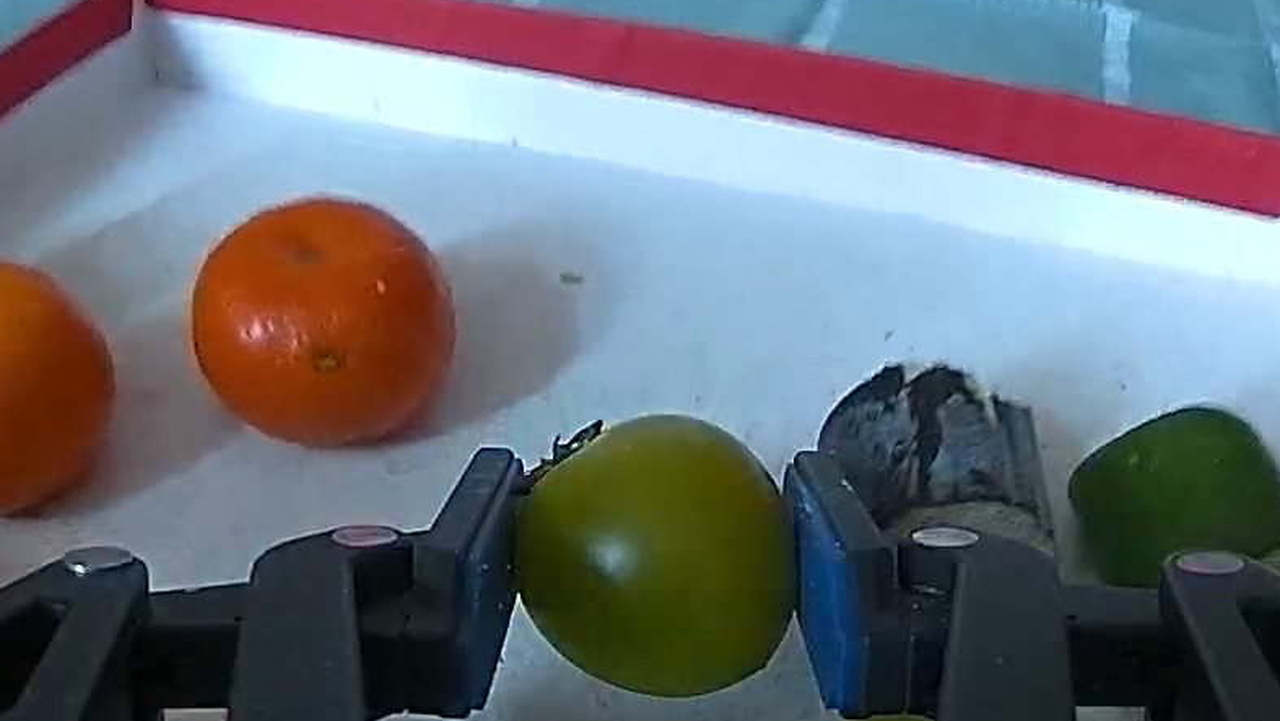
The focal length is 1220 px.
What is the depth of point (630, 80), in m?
0.273
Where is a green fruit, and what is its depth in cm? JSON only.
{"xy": [659, 570], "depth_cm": 11.8}
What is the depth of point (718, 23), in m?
0.357
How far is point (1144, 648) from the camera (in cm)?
8.3
